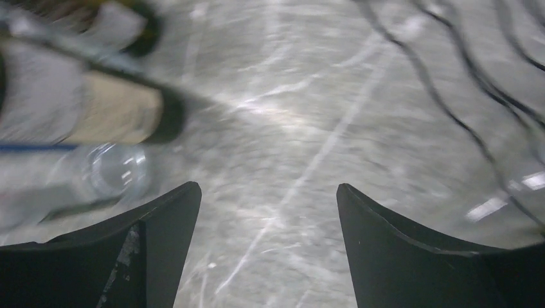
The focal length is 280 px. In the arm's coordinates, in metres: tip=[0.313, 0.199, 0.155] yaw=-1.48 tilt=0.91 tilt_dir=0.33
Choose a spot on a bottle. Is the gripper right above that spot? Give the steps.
Bottle: pixel (74, 102)
Where the gripper would land: (313, 170)
Offset right in the image: about -0.144 m
Offset up in the image: about 0.054 m
Image right, in the arm's axes = (cos(yaw), sin(yaw)) = (cos(-1.48), sin(-1.48)) = (0.091, -0.996)
Image up, in the arm's axes = (-sin(yaw), cos(yaw)) = (0.996, 0.091)
Move = offset right * image right + offset up * image up = -0.144 * (0.091, -0.996) + 0.054 * (0.996, 0.091) = (0.041, 0.148) m
Goal = tip + move = (0.313, 0.199) + (0.041, 0.148) = (0.354, 0.347) m
Distance to move = sqrt(0.041^2 + 0.148^2) = 0.154 m
Lined up (within 0.02 m)? 0.154 >= 0.02, so no
